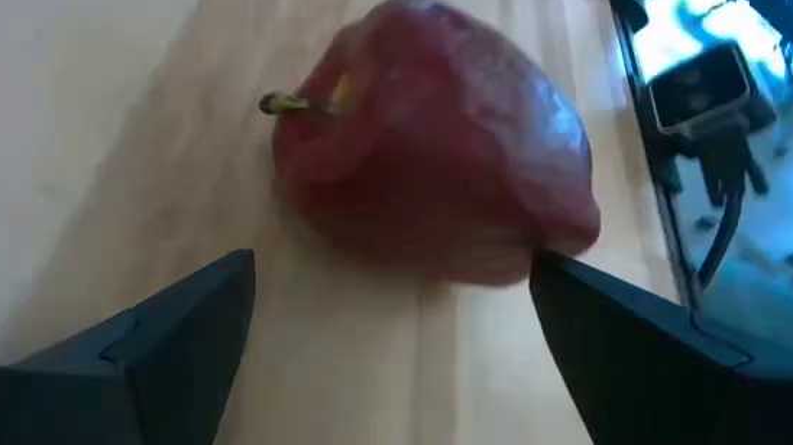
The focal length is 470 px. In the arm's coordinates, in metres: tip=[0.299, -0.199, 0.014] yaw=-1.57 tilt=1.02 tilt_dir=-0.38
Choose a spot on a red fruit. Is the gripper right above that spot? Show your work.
Red fruit: pixel (431, 153)
Going straight down, the gripper lands at: (353, 299)
Error right in the image ≈ -0.010 m (measured parallel to the ground, though from here the point appears right of the landing spot)
Error up in the image ≈ 0.014 m
Image right, in the arm's axes = (cos(yaw), sin(yaw)) = (cos(-1.57), sin(-1.57)) = (0.001, -1.000)
Image up, in the arm's axes = (-sin(yaw), cos(yaw)) = (1.000, 0.001)
Move = error right × image right + error up × image up = -0.010 × (0.001, -1.000) + 0.014 × (1.000, 0.001) = (0.014, 0.010) m
Target = tip + move = (0.299, -0.199) + (0.014, 0.010) = (0.313, -0.189) m
Length of the move = √(0.014² + 0.010²) = 0.017 m
Lined up (within 0.02 m)? 0.017 < 0.02, so yes
